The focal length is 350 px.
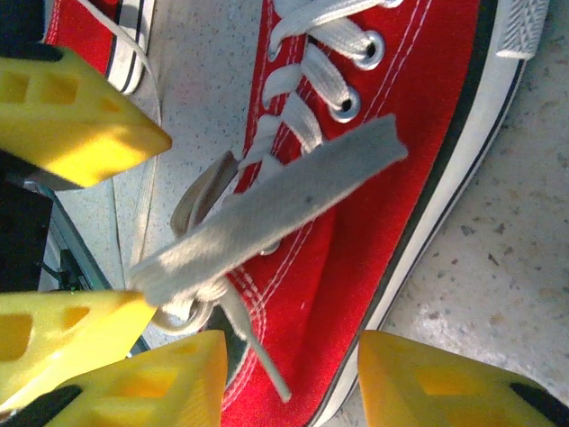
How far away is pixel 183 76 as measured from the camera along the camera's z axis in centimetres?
24.1

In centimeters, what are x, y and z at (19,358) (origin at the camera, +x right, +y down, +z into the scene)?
(-6.1, 3.3, 8.0)

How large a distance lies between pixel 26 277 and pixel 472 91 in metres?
0.165

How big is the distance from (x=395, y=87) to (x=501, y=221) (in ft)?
0.178

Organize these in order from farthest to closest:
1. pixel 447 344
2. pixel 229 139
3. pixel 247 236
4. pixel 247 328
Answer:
pixel 229 139
pixel 447 344
pixel 247 328
pixel 247 236

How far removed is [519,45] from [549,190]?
0.042 metres

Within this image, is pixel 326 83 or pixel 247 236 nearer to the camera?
pixel 247 236

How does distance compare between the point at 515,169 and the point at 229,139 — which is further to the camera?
the point at 229,139

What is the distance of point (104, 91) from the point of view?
103mm

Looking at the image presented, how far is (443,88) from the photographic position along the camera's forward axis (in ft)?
0.295

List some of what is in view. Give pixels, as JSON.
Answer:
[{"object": "flat lace strand", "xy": [268, 209]}]

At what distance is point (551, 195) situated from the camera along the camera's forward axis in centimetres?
10.0

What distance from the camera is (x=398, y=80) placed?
9.6cm

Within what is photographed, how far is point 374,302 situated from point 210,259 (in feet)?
0.197

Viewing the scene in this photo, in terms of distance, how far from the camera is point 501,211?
0.110 meters

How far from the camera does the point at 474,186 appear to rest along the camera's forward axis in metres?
0.115

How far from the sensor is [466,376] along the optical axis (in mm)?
66

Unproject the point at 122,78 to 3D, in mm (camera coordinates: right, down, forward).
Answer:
(-127, -106, 276)
